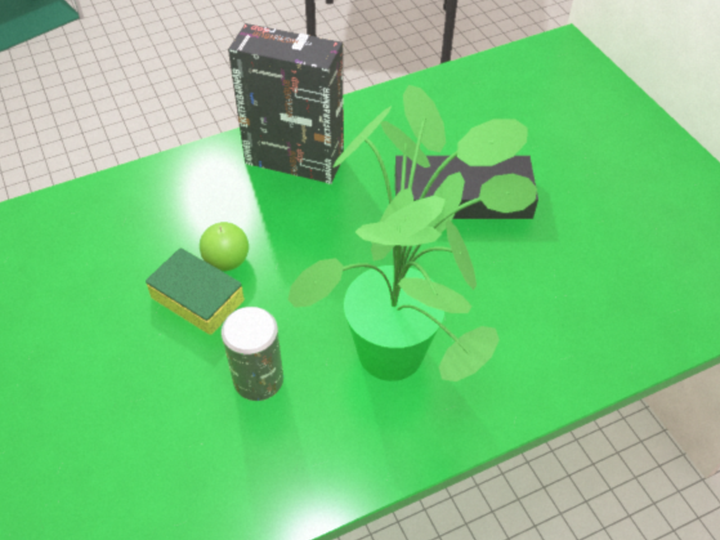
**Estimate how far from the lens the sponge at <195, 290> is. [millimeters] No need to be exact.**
~1067 millimeters

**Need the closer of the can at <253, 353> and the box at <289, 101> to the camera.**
The can

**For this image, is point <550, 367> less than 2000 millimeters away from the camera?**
Yes

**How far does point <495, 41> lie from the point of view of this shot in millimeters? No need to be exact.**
~2466 millimeters

